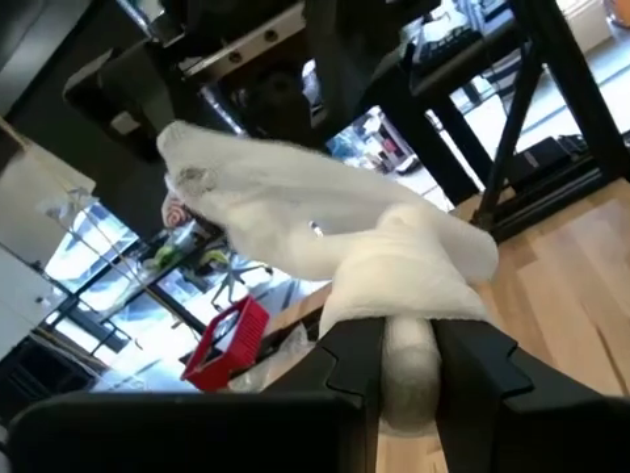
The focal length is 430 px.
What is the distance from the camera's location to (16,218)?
4026mm

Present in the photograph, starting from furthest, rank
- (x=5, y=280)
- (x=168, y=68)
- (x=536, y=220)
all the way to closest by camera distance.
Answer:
(x=5, y=280)
(x=536, y=220)
(x=168, y=68)

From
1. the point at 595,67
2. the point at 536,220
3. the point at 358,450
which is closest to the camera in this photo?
the point at 358,450

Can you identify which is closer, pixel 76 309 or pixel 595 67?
pixel 595 67

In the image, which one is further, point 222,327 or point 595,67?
point 222,327

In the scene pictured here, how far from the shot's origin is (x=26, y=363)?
4.149m

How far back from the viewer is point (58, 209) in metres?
3.926

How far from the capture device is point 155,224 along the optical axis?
153.00 inches

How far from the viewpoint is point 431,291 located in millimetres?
90

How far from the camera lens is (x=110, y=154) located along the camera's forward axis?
3.649 meters

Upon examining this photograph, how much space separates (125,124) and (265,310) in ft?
9.734

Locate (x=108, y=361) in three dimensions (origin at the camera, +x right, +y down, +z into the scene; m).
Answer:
(-2.169, 1.329, 4.684)

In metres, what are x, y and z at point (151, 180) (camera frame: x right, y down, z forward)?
(-1.360, -0.468, 3.715)

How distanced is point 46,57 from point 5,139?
2.689 ft

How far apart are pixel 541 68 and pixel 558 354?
35.2 cm

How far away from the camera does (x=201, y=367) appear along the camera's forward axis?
2.658m

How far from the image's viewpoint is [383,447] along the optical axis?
20.64 inches

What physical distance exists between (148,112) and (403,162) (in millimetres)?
3257

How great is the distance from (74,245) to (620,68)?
437.2 cm

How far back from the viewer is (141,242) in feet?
13.016

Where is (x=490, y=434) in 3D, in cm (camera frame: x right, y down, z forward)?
(2.6, 2.9, 6.0)

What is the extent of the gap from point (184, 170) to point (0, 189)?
459.1cm
